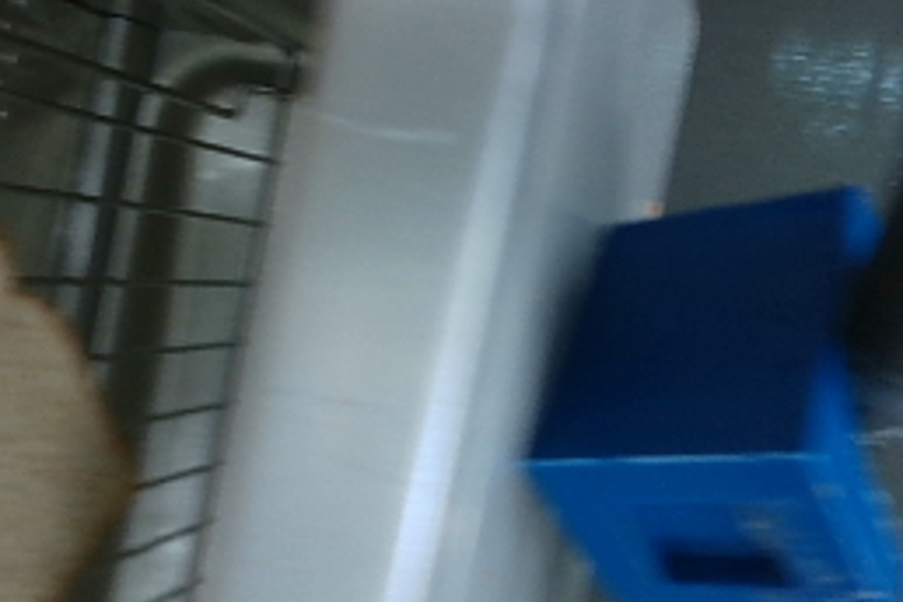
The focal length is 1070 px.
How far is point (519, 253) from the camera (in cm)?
12.7
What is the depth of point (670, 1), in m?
0.22
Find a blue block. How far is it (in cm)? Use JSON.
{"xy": [698, 456], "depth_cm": 13.4}
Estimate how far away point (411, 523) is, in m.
0.12
